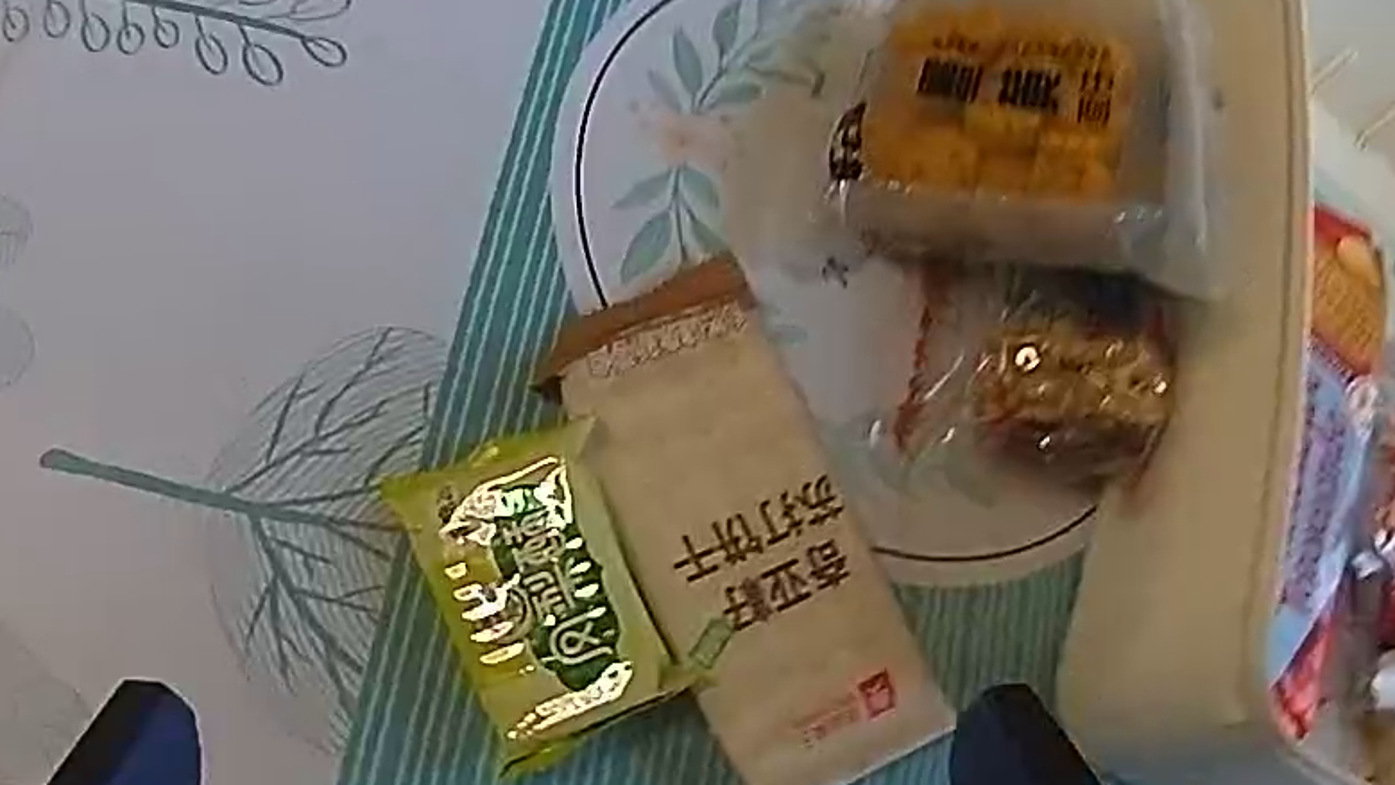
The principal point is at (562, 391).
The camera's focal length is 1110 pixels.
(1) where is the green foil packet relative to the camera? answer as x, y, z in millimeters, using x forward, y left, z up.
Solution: [234, 4, -43]
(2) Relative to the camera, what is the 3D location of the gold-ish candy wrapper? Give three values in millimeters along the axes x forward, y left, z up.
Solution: [270, -134, 6]
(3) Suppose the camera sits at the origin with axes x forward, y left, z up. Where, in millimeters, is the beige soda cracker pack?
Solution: [253, -43, -34]
